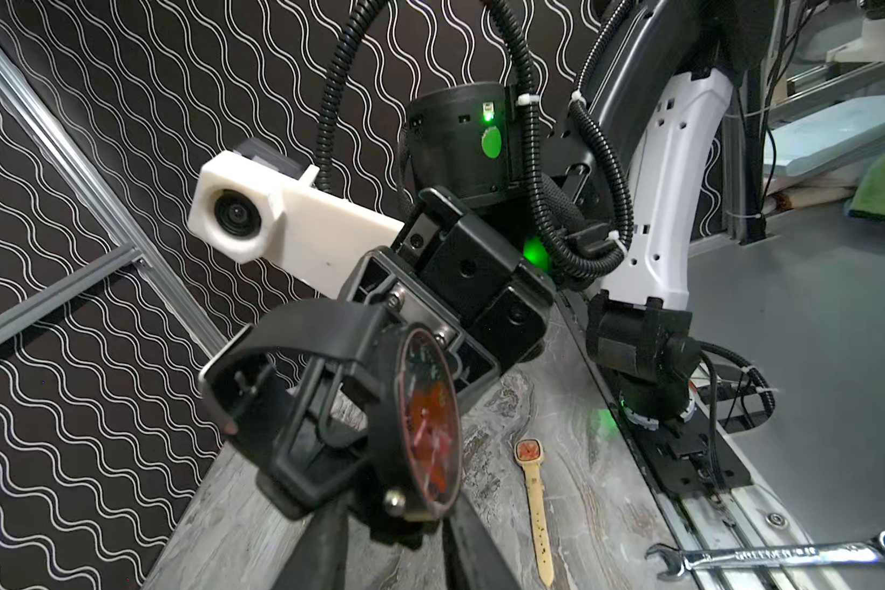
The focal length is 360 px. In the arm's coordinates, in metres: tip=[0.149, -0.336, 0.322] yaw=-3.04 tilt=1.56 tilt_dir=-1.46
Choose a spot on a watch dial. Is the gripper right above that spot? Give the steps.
Watch dial: at (439, 489)
Spot straight below the gripper: (398, 511)
Offset right in the picture ≈ 0.017 m
Offset up in the picture ≈ -0.011 m (measured in the arm's xy plane; from this camera angle, the point appears above the landing spot)
Picture right, in the arm's axes = (cos(yaw), sin(yaw)) = (cos(-3.04), sin(-3.04)) = (-0.995, -0.101)
Picture up, in the arm's axes = (-sin(yaw), cos(yaw)) = (0.101, -0.995)
Move = offset right × picture right + offset up × picture up = 0.017 × (-0.995, -0.101) + (-0.011) × (0.101, -0.995) = (-0.018, 0.009) m
Goal = tip + move = (0.149, -0.336) + (-0.018, 0.009) = (0.131, -0.327) m
Length of the move = √((-0.018)² + 0.009²) = 0.02012 m
Lined up (within 0.02 m)? 0.02012 ≥ 0.02, so no
